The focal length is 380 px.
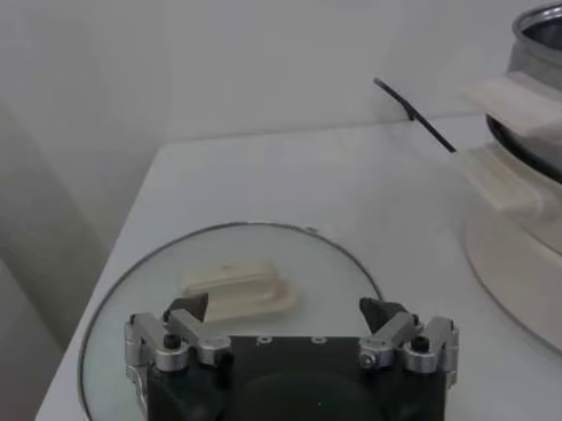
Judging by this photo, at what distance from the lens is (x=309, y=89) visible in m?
0.628

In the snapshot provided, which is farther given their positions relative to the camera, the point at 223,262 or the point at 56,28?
the point at 56,28

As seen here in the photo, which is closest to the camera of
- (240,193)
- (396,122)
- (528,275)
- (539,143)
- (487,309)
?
(539,143)

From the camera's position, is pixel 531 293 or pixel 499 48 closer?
pixel 531 293

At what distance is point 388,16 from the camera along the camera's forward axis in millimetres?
572

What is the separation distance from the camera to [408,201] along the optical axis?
491 millimetres

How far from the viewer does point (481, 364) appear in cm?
31.4

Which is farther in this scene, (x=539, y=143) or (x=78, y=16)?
(x=78, y=16)

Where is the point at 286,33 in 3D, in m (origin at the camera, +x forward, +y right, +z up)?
(0.574, 0.008, 0.269)

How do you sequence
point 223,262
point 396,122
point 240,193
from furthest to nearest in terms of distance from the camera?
1. point 396,122
2. point 240,193
3. point 223,262

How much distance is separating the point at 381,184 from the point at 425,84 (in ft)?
0.768

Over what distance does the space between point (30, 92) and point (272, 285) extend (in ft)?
1.784

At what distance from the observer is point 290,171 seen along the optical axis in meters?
0.562

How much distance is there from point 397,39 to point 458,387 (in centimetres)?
50.1

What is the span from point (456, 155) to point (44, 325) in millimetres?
789

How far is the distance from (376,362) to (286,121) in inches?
21.64

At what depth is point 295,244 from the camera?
0.429 m

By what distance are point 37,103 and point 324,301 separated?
0.567m

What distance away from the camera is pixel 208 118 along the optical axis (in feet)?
2.104

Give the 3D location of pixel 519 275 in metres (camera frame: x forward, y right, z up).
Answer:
(0.323, 0.200, -0.054)

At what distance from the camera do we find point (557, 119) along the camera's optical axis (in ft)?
0.757

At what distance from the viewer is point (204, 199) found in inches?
20.15

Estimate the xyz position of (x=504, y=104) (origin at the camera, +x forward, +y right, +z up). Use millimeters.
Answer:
(254, 148, 70)
